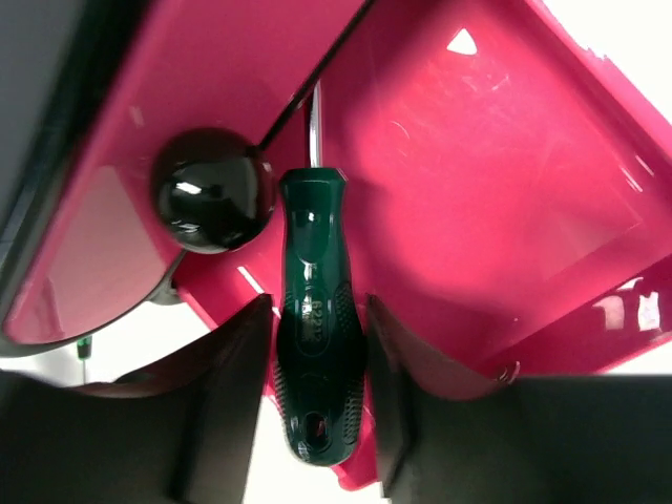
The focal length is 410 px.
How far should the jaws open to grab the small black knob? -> 2.8 cm
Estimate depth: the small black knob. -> 9.4 cm
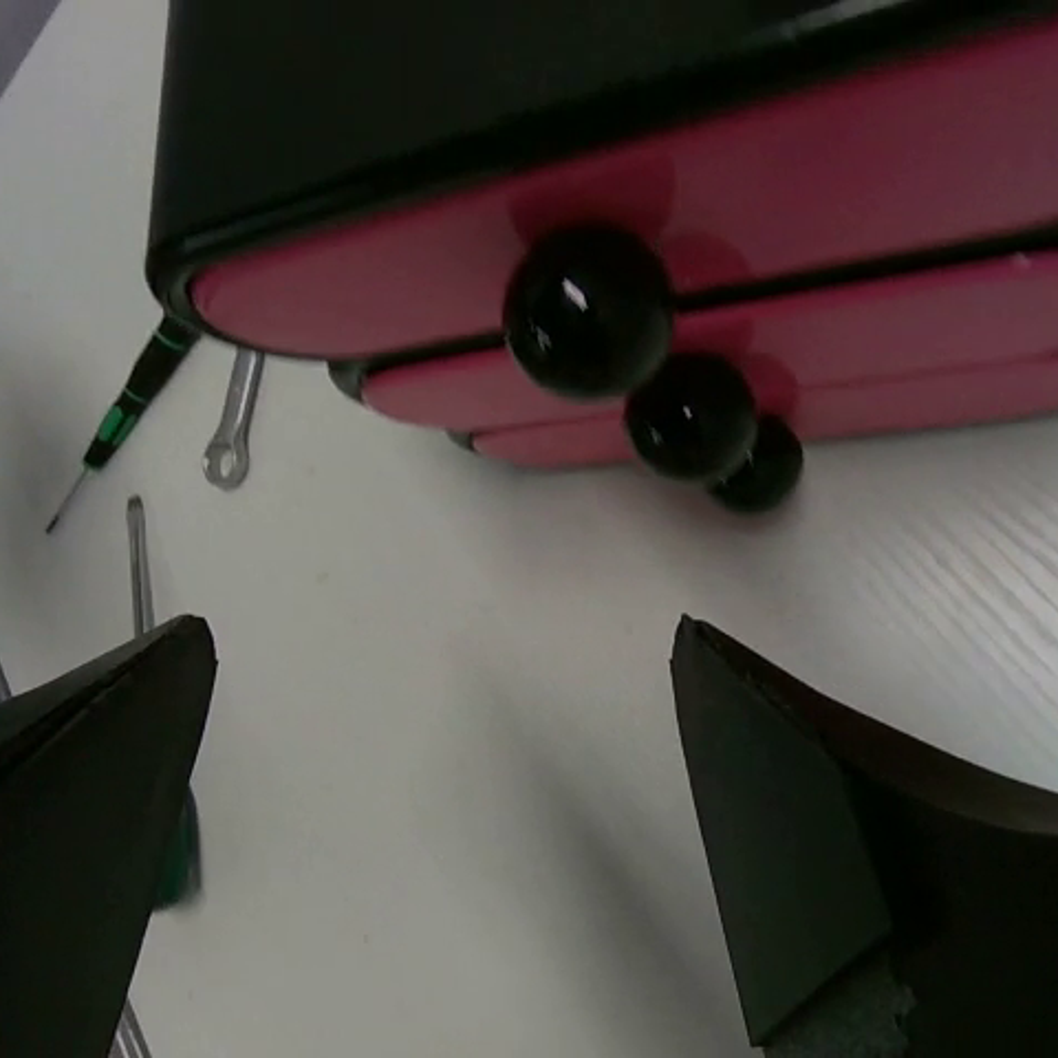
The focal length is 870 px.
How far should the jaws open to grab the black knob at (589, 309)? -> 2.8 cm
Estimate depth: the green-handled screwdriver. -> 42.9 cm
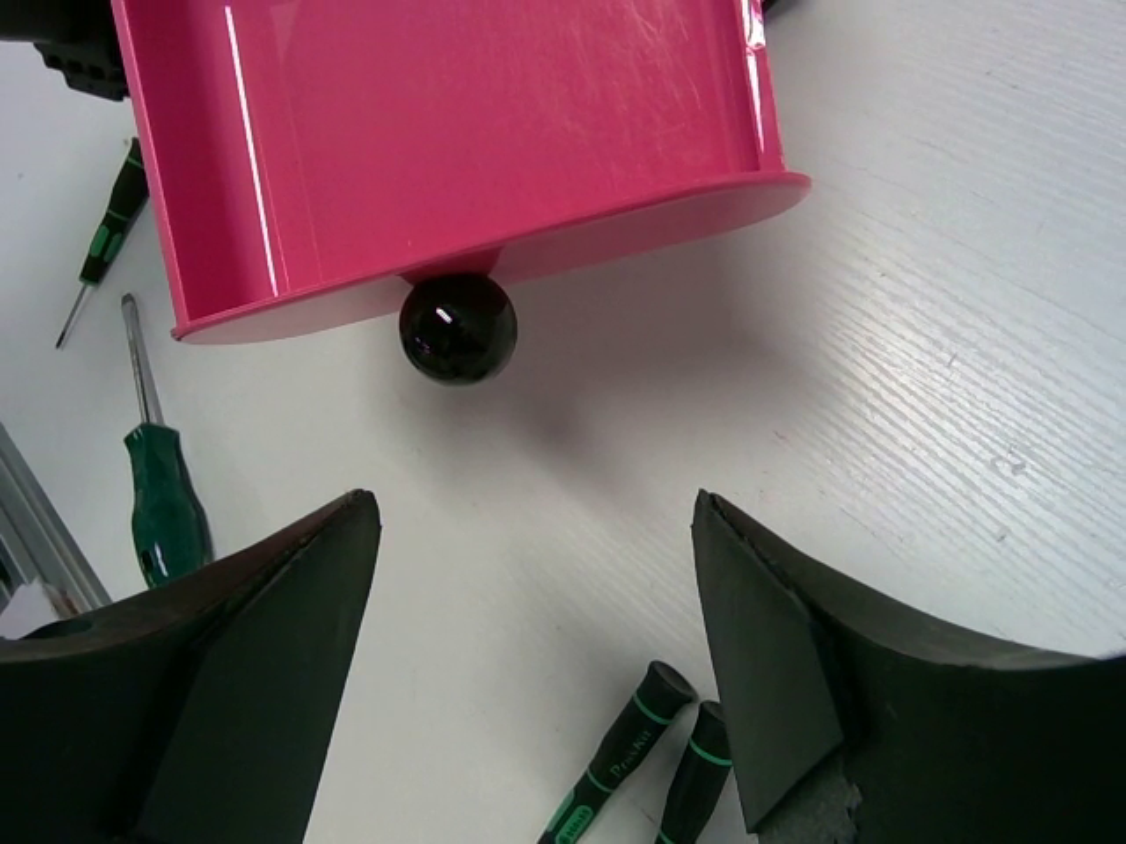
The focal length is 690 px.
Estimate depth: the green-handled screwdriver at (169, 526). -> 35.1 cm
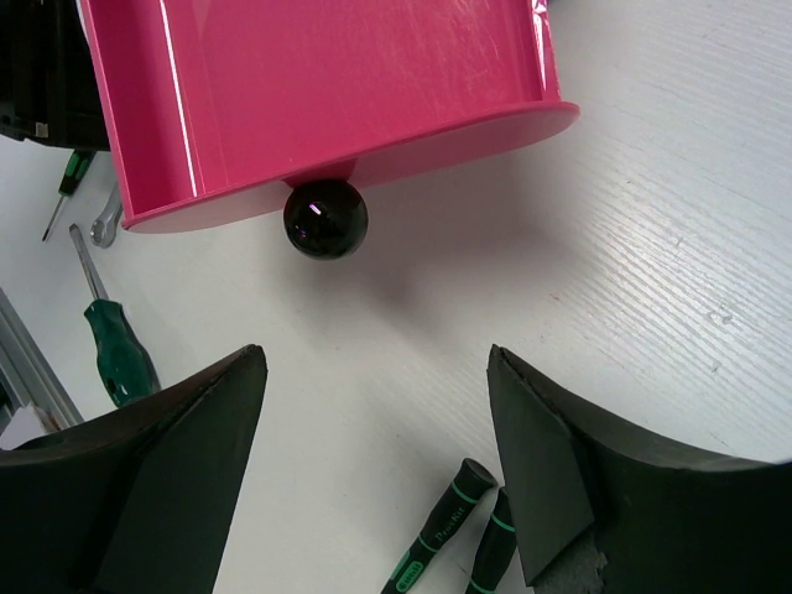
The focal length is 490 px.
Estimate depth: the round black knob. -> 16.4 cm
